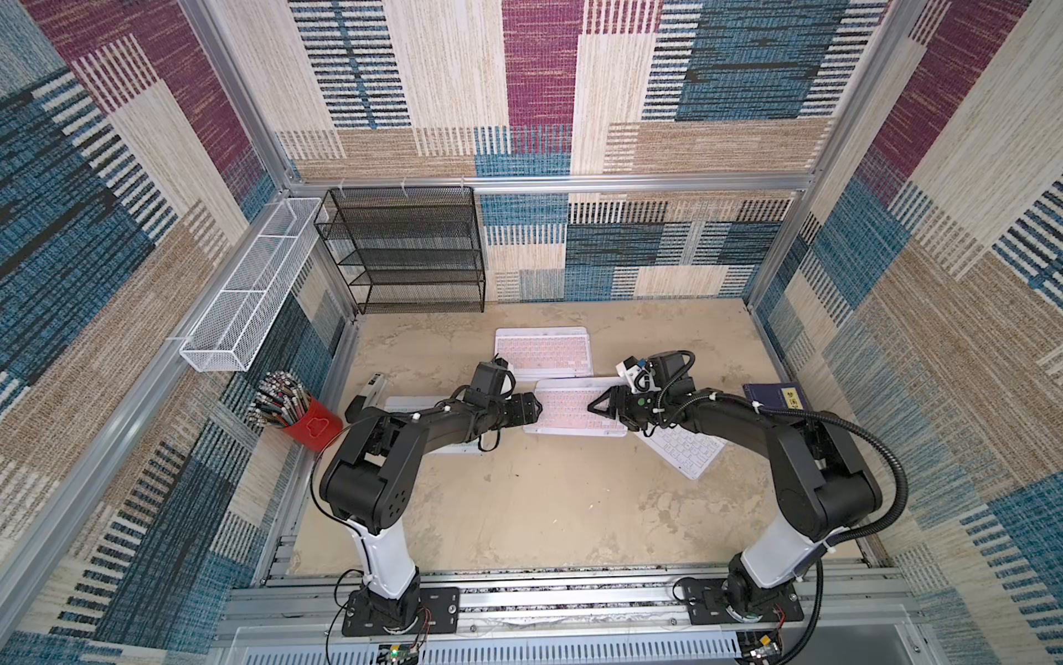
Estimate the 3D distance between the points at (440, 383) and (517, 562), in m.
0.46
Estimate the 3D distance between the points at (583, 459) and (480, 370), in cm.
32.8
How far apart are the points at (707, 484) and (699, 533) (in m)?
0.11
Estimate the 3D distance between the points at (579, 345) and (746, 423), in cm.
57.8
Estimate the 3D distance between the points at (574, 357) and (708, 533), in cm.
49.2
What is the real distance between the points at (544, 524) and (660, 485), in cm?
26.2
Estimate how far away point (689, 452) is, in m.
0.94
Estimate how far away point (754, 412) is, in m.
0.58
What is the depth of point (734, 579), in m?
0.67
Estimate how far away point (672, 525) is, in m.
0.84
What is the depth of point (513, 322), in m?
1.19
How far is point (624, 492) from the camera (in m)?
0.89
